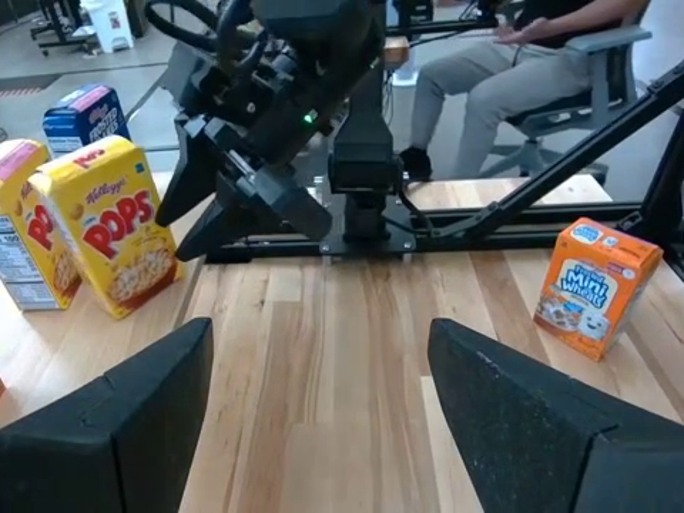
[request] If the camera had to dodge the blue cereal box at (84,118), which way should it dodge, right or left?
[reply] right
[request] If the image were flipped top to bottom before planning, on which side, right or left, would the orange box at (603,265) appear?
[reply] right
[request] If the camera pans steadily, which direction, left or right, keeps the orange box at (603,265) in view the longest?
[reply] right
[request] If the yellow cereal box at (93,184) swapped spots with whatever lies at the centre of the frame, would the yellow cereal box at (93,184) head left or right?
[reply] right
